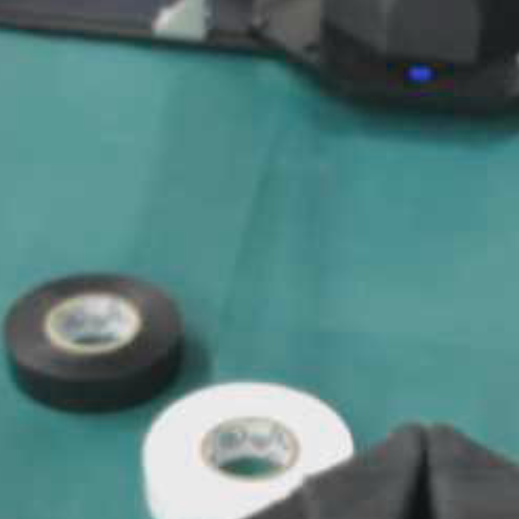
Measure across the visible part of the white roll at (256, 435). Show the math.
True size ~ 7.5 cm
Edges: (145, 492), (321, 403)
Size in pixels = sqrt((321 - 145)**2 + (492 - 403)**2) = 197 px
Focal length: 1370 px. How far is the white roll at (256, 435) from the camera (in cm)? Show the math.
Distance = focal length * true size / size in pixels = 1370 * 7.5 / 197 = 52.2 cm
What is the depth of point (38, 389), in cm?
52.4
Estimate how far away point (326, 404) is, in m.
0.548
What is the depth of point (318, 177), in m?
0.683
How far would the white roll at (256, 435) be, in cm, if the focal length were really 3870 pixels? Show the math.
Distance = focal length * true size / size in pixels = 3870 * 7.5 / 197 = 147.3 cm
